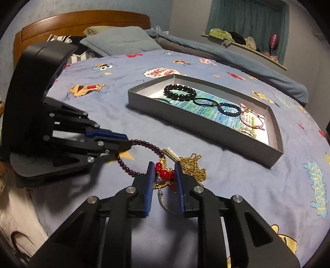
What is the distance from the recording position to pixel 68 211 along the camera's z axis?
90 mm

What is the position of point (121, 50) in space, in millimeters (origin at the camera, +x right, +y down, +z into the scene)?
(-283, -578, 684)

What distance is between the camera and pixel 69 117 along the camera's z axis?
0.410 ft

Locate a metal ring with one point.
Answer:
(167, 203)

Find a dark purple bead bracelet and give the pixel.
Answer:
(126,164)

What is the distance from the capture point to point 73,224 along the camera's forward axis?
0.042 metres

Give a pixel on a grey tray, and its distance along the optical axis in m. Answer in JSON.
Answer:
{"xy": [177, 117], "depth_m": 0.194}

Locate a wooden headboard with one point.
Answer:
(82,22)

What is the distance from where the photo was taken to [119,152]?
16.1cm

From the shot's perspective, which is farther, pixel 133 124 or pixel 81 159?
pixel 133 124

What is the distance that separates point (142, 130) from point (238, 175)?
0.493 ft

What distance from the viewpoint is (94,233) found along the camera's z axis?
0.147 feet

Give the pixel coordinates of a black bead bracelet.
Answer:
(179, 92)

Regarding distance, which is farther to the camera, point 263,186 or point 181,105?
point 181,105

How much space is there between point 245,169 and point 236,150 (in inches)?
1.35

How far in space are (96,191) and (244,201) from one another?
13.8 cm

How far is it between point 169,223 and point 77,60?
103.2cm

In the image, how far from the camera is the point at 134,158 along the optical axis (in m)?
0.155

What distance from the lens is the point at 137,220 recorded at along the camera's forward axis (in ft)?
0.322

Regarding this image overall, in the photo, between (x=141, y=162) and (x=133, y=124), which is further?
(x=133, y=124)

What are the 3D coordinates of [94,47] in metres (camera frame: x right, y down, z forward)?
(-0.492, -0.627, 0.648)

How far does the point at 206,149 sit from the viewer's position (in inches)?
6.60
